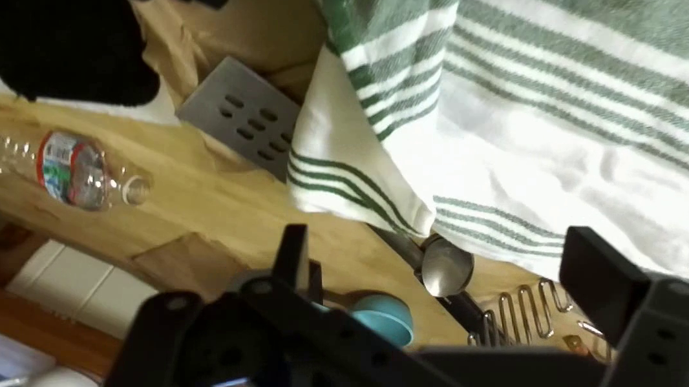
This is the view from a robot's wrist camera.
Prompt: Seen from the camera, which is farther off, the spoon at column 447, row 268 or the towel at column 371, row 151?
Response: The spoon.

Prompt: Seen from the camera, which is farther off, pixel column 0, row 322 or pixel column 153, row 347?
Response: Pixel column 0, row 322.

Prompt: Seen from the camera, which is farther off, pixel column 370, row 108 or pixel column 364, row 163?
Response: Pixel column 364, row 163.

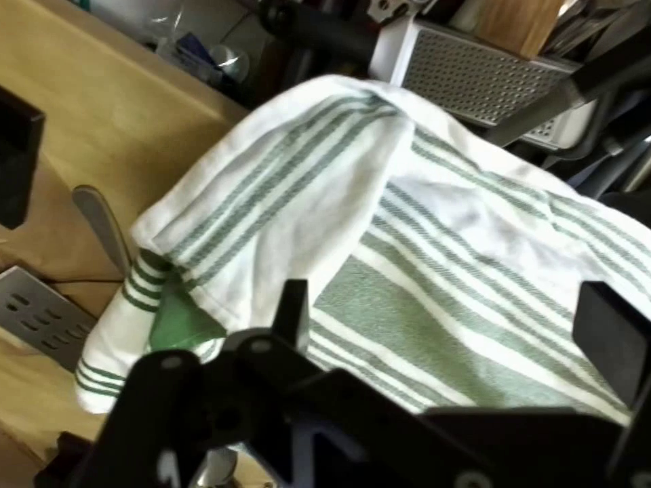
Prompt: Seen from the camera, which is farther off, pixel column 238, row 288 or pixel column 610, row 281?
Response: Pixel column 610, row 281.

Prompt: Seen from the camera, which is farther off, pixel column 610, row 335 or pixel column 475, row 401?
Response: Pixel column 475, row 401.

